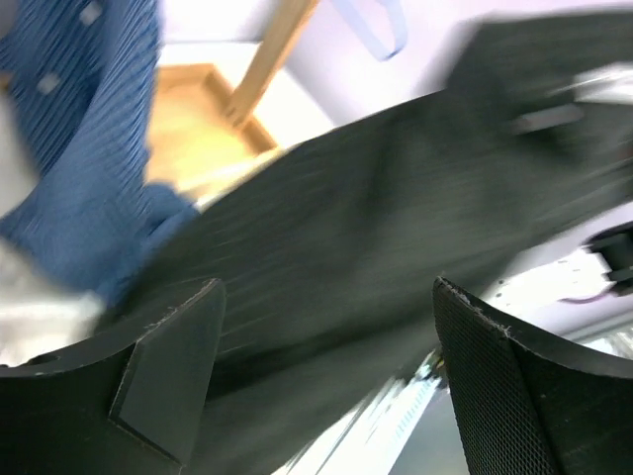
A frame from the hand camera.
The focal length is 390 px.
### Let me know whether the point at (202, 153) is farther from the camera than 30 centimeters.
yes

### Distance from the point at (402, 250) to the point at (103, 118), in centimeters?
21.6 centimeters

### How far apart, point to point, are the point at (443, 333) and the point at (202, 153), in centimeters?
61.0 centimeters

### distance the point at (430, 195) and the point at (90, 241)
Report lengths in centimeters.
29.0 centimeters

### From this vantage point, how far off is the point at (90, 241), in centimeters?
33.8 centimeters

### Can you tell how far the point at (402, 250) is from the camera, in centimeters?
25.3 centimeters

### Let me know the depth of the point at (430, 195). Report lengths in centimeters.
24.9 centimeters

